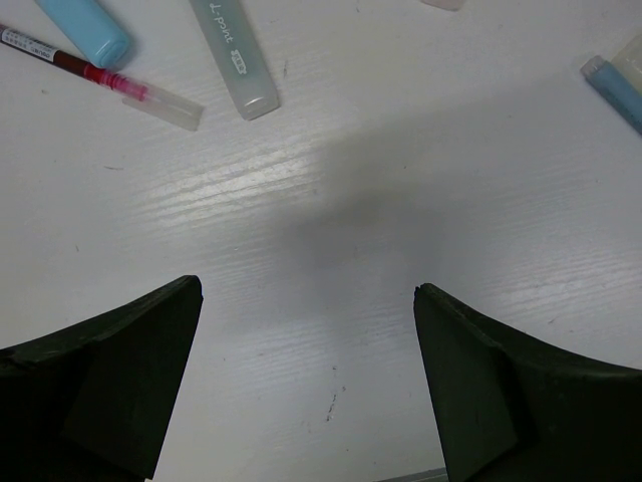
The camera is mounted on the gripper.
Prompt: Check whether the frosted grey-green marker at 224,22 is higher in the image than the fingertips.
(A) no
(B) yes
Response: (B) yes

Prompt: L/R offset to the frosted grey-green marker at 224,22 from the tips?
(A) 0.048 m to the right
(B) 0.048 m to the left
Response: (B) 0.048 m to the left

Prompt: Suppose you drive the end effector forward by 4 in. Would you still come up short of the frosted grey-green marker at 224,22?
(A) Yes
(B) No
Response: (A) Yes

